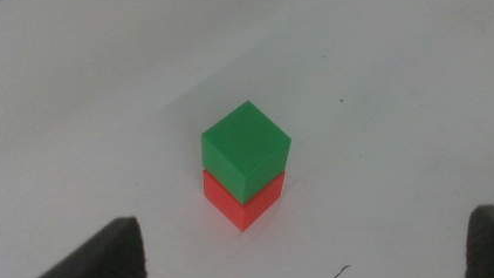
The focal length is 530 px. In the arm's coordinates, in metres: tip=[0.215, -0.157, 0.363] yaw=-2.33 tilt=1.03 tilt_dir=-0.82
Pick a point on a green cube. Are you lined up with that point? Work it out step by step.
Green cube: at (246, 143)
Going straight down, the gripper lands: below the image
Error right in the image ≈ -0.021 m
Error up in the image ≈ 0.179 m
Image right, in the arm's axes = (cos(yaw), sin(yaw)) = (cos(-2.33), sin(-2.33)) = (-0.688, -0.725)
Image up, in the arm's axes = (-sin(yaw), cos(yaw)) = (0.725, -0.688)
Move = error right * image right + error up * image up = -0.021 * (-0.688, -0.725) + 0.179 * (0.725, -0.688) = (0.144, -0.108) m
New position = tip + move = (0.215, -0.157) + (0.144, -0.108) = (0.359, -0.265) m
Distance to move = sqrt(0.144^2 + (-0.108)^2) = 0.180 m
Lined up (within 0.02 m)? 0.180 >= 0.02, so no
